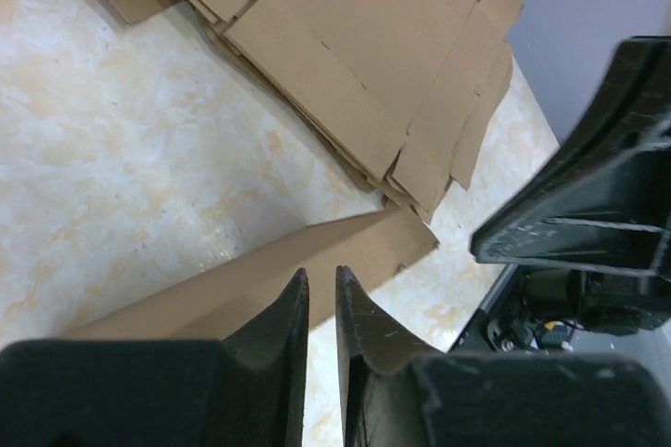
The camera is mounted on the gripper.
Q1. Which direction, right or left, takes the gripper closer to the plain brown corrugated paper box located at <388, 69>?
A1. right

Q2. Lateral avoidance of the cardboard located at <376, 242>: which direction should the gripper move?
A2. left

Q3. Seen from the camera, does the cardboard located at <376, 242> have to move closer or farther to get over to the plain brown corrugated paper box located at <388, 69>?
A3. farther

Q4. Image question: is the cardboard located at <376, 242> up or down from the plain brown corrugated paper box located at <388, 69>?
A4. down

